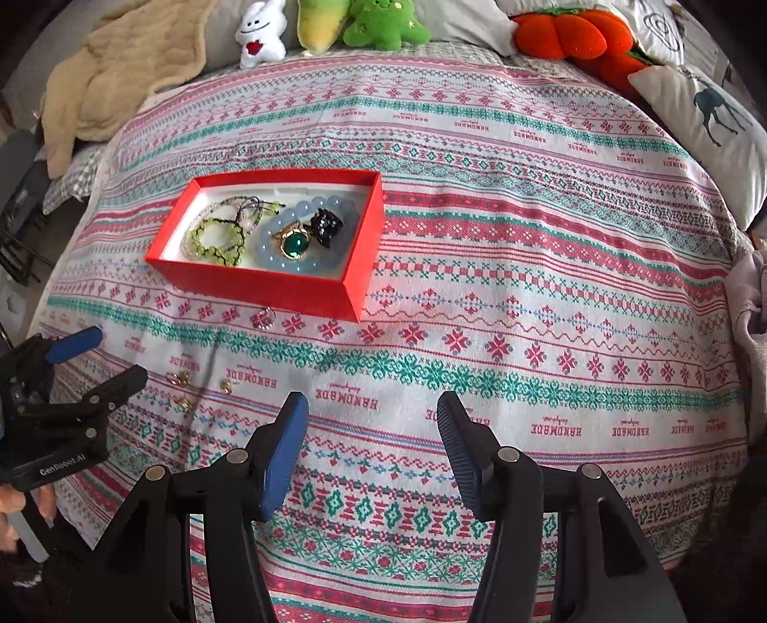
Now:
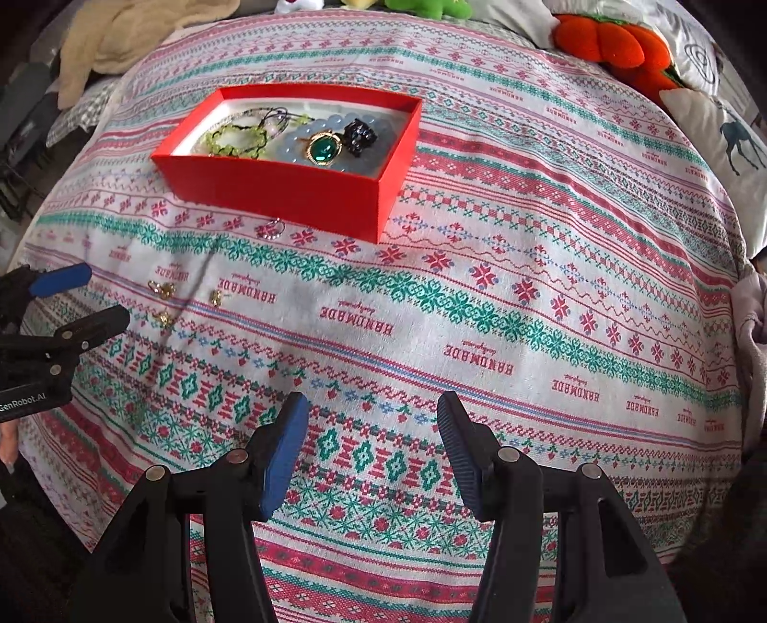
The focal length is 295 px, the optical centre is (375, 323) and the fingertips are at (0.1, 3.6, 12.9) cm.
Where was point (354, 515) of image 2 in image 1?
[360, 556]
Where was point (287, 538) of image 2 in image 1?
[309, 577]
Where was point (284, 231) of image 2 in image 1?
[275, 319]
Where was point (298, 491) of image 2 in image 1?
[314, 541]
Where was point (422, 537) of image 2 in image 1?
[420, 570]
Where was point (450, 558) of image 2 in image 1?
[448, 584]
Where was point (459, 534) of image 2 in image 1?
[453, 565]
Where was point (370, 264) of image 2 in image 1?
[353, 346]
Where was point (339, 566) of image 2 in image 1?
[354, 596]
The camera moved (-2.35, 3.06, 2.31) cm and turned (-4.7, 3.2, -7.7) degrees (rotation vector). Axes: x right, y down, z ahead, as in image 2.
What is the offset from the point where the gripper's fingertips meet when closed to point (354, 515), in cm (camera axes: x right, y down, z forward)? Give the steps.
Same point in image 1: (360, 556)
Lens distortion: too large to triangulate
Depth by eye ≈ 11.9 cm
Right of the camera ≈ -1.0 cm
Down from the camera ≈ 9.2 cm
Offset = (right, down, depth) − fingertips = (-1.0, 9.2, 11.9) − (0.1, 3.6, 12.9) = (-1.1, 5.6, -1.0) cm
Between the fingers? no
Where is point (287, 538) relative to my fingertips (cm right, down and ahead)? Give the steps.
Same point in image 1: (309, 577)
Lens distortion: too large to triangulate
Depth by eye ≈ 11.1 cm
Right of the camera ≈ -4.3 cm
Down from the camera ≈ 10.5 cm
Offset = (right, down, depth) − fingertips = (-4.3, 10.5, 11.1) − (0.1, 3.6, 12.9) = (-4.4, 6.9, -1.8) cm
Between the fingers? no
